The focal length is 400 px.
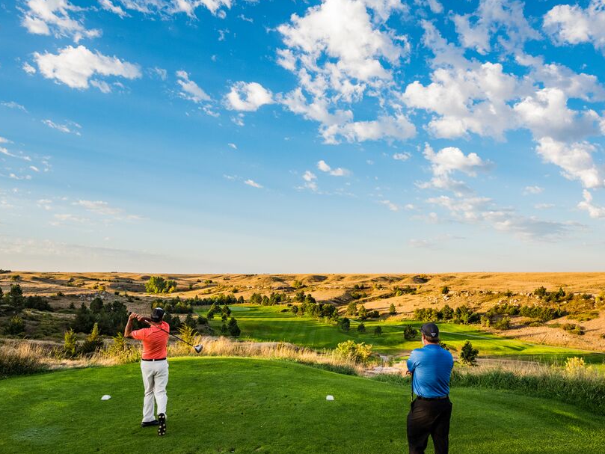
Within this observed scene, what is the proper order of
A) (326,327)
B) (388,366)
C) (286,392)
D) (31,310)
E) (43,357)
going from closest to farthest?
(286,392), (43,357), (388,366), (31,310), (326,327)

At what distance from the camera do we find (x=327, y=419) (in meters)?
7.96

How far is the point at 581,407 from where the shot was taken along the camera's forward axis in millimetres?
10070

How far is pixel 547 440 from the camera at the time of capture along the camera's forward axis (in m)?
7.19

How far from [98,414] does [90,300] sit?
6406 centimetres

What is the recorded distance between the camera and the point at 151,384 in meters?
7.59

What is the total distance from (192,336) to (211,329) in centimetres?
2102

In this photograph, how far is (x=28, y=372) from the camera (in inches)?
523

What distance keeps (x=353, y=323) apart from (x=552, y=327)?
2849 centimetres

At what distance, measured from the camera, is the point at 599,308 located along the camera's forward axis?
59.5m

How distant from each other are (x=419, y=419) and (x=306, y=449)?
6.86ft

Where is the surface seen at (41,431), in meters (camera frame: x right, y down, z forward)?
(-4.80, 3.78, 7.14)

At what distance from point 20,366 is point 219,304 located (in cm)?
6312

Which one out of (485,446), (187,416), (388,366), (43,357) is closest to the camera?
(485,446)

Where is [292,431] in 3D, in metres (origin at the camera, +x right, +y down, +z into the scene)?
(-0.20, 3.85, 7.28)

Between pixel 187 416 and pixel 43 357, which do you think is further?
pixel 43 357

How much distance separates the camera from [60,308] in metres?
49.8

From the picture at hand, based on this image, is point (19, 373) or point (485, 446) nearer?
point (485, 446)

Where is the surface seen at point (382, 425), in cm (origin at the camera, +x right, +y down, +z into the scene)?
(160, 399, 775)

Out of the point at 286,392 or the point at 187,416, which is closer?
the point at 187,416

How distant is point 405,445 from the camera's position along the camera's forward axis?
6.83 metres

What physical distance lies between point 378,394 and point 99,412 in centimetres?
657

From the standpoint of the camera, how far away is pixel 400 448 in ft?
21.9
